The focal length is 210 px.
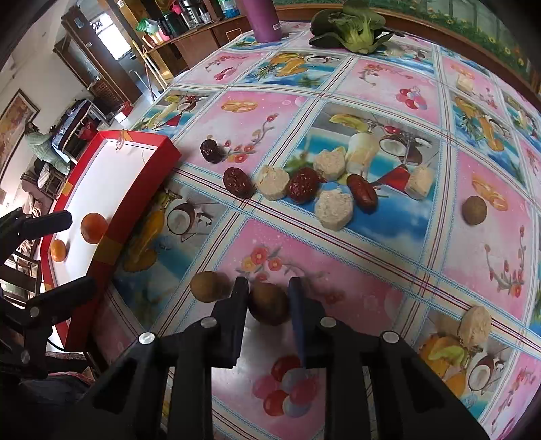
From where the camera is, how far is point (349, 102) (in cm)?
17.9

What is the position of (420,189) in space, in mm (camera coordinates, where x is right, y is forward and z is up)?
(104, 113, 27)

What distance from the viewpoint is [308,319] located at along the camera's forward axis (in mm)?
83

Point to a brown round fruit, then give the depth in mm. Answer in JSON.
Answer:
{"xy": [269, 305], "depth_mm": 109}

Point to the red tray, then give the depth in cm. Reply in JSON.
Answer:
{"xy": [135, 203], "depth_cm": 16.7}

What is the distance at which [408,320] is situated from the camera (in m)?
0.100

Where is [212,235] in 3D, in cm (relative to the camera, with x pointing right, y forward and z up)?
(-4.3, 15.8, -0.5)

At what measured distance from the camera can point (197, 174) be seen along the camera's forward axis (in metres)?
0.190

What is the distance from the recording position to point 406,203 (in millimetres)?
128

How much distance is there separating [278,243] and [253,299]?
0.044 meters

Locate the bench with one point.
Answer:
(62,132)

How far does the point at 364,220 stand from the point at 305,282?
0.191 feet

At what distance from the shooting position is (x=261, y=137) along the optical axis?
7.40 inches

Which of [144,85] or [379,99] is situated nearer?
[379,99]

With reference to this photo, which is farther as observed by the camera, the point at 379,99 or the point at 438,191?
the point at 379,99

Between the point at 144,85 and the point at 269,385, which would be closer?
the point at 269,385

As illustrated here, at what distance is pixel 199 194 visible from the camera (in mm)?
178

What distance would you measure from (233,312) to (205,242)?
0.082m

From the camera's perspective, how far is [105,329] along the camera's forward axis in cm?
14.4
